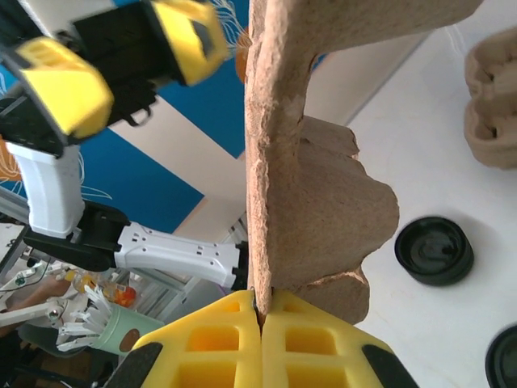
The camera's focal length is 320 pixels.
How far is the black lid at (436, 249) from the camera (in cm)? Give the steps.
Actual span ≈ 8.8 cm
Opposite edges: (411, 275), (459, 227)
Apparent span = √((459 − 411)² + (275 − 227)²) = 68 px
Distance = focal length × actual span ÷ apparent span = 320 × 8.8 ÷ 68 = 41.4 cm
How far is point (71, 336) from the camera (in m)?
0.709
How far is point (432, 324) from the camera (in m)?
0.420
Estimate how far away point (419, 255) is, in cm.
44.0
